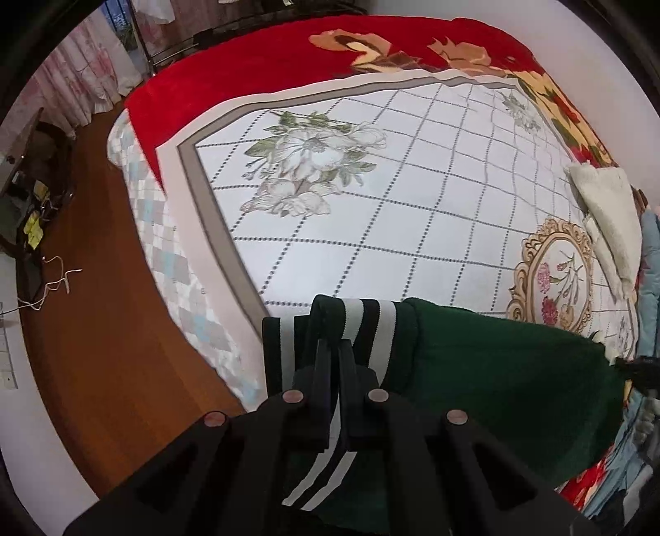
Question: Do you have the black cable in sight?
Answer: No

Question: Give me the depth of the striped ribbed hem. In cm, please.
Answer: Its depth is about 12.5 centimetres.

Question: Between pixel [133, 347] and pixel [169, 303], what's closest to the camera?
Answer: It's pixel [169, 303].

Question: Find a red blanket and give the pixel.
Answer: [248, 70]

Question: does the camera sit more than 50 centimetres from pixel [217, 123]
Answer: No

